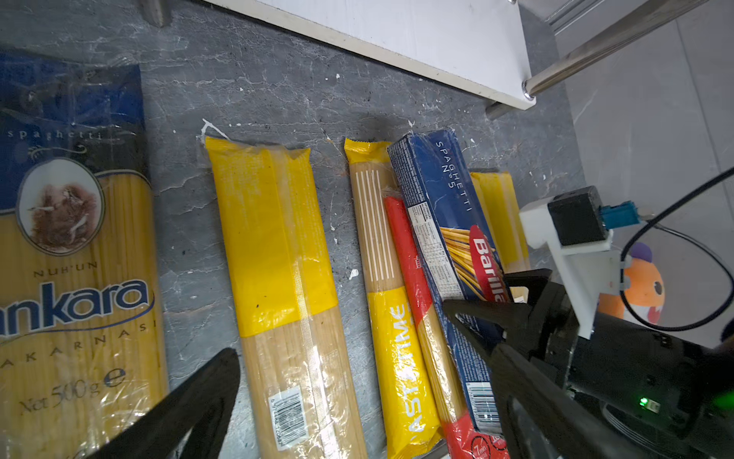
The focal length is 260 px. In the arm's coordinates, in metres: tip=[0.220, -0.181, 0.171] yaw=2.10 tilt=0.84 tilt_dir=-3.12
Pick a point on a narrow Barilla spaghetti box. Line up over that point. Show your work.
Narrow Barilla spaghetti box: pixel (441, 207)
Where the gripper would land: (284, 323)
Offset right in the picture ≈ 0.121 m
Offset up in the picture ≈ 0.092 m
Picture right, in the arm's axes = (cos(yaw), sin(yaw)) = (cos(2.10), sin(2.10)) = (-0.505, 0.863)
Picture up, in the arm's axes = (-sin(yaw), cos(yaw)) = (-0.863, -0.505)
Move = offset right × picture right + offset up × picture up = 0.121 × (-0.505, 0.863) + 0.092 × (-0.863, -0.505) = (-0.141, 0.058) m
Target = tip + move = (0.220, -0.181) + (-0.141, 0.058) = (0.079, -0.123) m
Length of the move = √((-0.141)² + 0.058²) = 0.152 m
Lined up before the move (within 0.02 m)? 0.152 ≥ 0.02, so no
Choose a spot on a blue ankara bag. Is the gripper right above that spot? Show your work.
Blue ankara bag: pixel (70, 279)
Where the gripper would land: (284, 323)
Offset right in the picture ≈ -0.127 m
Offset up in the picture ≈ 0.032 m
Picture right, in the arm's axes = (cos(yaw), sin(yaw)) = (cos(2.10), sin(2.10)) = (-0.505, 0.863)
Picture up, in the arm's axes = (-sin(yaw), cos(yaw)) = (-0.863, -0.505)
Move = offset right × picture right + offset up × picture up = -0.127 × (-0.505, 0.863) + 0.032 × (-0.863, -0.505) = (0.037, -0.126) m
Target = tip + move = (0.220, -0.181) + (0.037, -0.126) = (0.257, -0.307) m
Length of the move = √(0.037² + (-0.126)²) = 0.131 m
Lined up (within 0.02 m)? 0.131 ≥ 0.02, so no
